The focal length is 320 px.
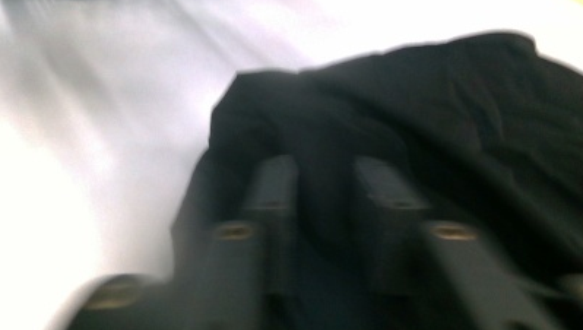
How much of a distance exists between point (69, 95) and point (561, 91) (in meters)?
0.247

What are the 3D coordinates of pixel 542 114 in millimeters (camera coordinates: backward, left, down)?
(-134, -108, -22)

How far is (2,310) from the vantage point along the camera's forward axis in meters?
0.116

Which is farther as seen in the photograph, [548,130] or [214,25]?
[214,25]

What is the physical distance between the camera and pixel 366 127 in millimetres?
128

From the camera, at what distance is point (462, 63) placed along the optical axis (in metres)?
0.147

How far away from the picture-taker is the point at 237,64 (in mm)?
203

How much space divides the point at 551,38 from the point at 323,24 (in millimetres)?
185

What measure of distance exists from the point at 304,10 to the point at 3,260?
0.235 m

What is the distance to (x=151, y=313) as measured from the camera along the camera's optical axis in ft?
0.172

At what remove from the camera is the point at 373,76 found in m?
0.145

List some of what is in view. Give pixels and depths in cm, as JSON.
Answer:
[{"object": "black cloth", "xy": [468, 119], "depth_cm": 13.1}]

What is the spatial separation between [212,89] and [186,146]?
44 millimetres

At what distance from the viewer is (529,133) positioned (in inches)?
5.07

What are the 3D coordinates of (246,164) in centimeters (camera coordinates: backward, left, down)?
(-12.3, 1.7, 0.0)

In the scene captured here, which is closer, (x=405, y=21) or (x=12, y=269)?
(x=12, y=269)

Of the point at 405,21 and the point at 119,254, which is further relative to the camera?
the point at 405,21

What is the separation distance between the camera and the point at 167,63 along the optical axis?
0.199 m
